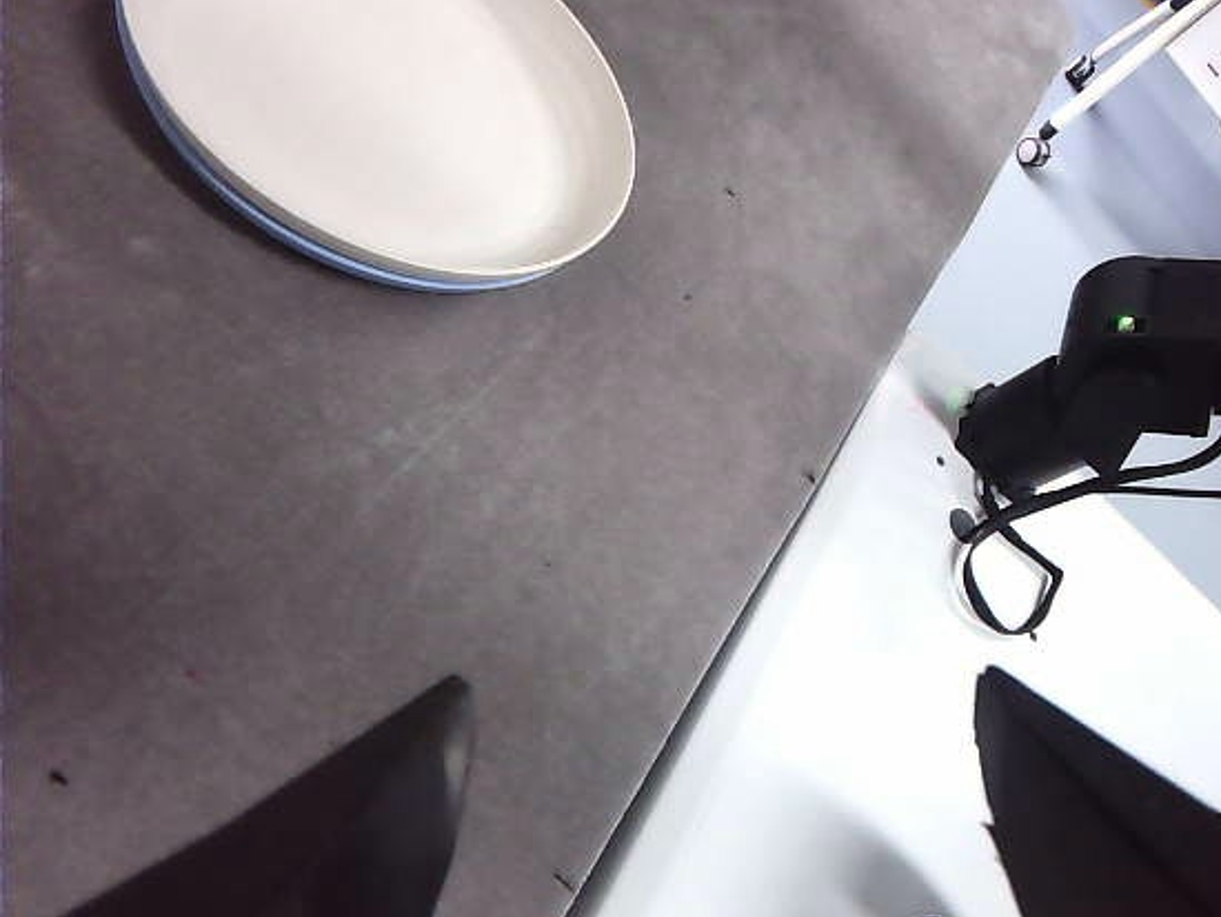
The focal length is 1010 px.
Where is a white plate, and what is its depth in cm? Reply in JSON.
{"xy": [365, 94], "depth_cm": 42.1}
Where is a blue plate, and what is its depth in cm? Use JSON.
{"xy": [220, 187], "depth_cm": 35.5}
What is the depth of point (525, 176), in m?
0.457
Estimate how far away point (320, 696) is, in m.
0.327
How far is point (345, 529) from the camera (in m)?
0.351
